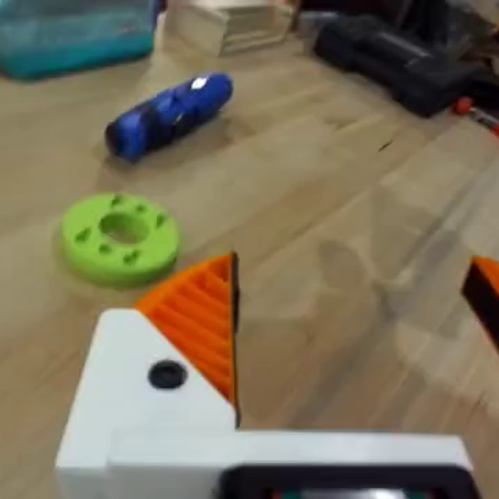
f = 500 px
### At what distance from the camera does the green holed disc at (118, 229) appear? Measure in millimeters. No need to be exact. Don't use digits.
four hundred five millimetres

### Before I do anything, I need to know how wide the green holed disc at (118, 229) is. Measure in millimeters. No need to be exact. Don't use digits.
eighty-five millimetres

